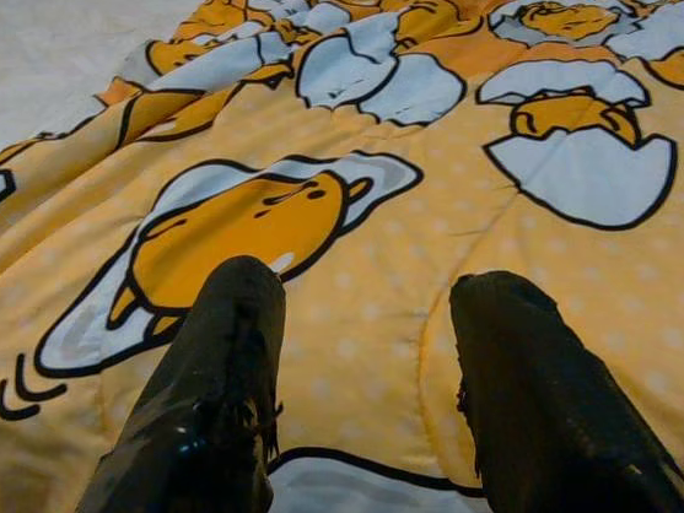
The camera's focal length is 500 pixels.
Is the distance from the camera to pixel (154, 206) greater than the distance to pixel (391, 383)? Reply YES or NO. YES
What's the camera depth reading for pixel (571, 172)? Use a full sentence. The estimated depth of pixel (571, 172) from the camera is 34.2 cm.
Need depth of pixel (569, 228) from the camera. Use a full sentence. The picture puts pixel (569, 228) at a depth of 30.2 cm.
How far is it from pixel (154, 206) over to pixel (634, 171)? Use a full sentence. The straight-line distance between pixel (154, 206) and pixel (634, 171) is 33.0 cm.
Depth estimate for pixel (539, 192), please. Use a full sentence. The estimated depth of pixel (539, 192) from the camera is 33.0 cm.
